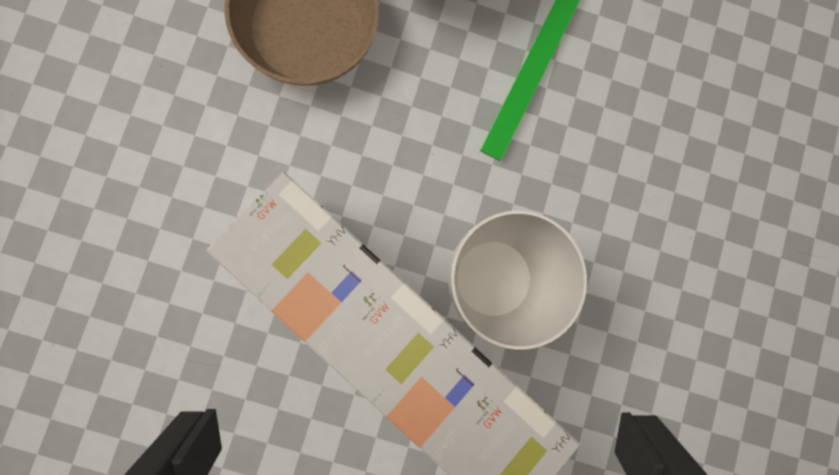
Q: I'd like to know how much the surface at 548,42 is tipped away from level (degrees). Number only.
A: 0
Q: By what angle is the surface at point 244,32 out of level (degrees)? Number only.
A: 62
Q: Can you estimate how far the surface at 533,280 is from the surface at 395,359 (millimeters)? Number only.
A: 101
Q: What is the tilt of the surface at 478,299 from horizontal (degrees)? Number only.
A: 0
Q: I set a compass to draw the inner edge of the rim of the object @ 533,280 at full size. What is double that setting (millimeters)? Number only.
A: 57
